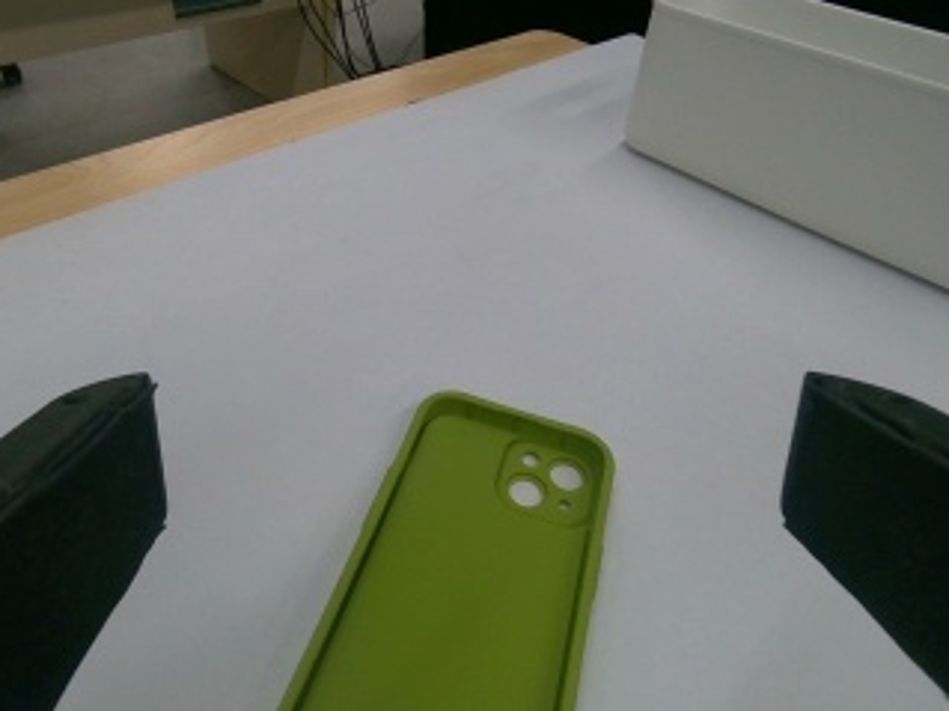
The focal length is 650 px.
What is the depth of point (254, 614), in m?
0.197
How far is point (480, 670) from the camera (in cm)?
18.8
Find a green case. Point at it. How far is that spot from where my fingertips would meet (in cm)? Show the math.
Where the fingertips would meet: pixel (464, 393), depth ≈ 11.2 cm
Green case: pixel (453, 617), depth ≈ 20.0 cm
Forward = object depth − fingertip depth = 20.0 − 11.2 = 8.8 cm
Right of the fingertips ≈ 0.5 cm
Down from the fingertips ≈ 7.5 cm
Straight-line distance = √(forward² + right² + down²) = √(8.8² + 0.5² + 7.5²) = 11.6 cm
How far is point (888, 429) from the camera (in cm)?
7.3
